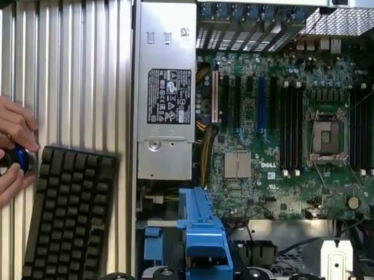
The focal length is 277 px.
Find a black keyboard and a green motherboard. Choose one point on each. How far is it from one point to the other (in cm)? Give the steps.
Black keyboard: at (66, 226), depth ≈ 45.2 cm
Green motherboard: at (288, 134), depth ≈ 47.5 cm
Difference across the image ≈ 40.2 cm
Depth difference = 47.5 - 45.2 = 2.3 cm
Distance = √(difference across the image² + depth difference²) = √(40.2² + 2.3²) = 40.3 cm
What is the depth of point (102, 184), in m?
0.450
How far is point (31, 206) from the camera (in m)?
0.481
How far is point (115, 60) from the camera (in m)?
0.486
